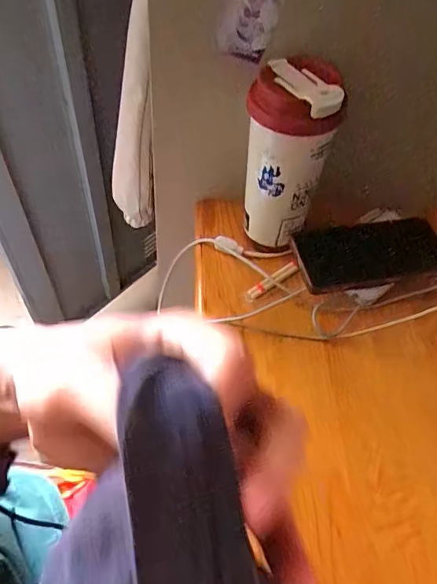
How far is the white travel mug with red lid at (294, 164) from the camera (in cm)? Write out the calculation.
Opposite edges: (290, 56), (285, 247)
True span ≈ 19.9 cm
Span in pixels = √((290 - 285)² + (247 - 56)²) = 191 px
Focal length ≈ 450 px
Distance from the camera = focal length × true span / span in pixels = 450 × 19.9 / 191 = 46.9 cm
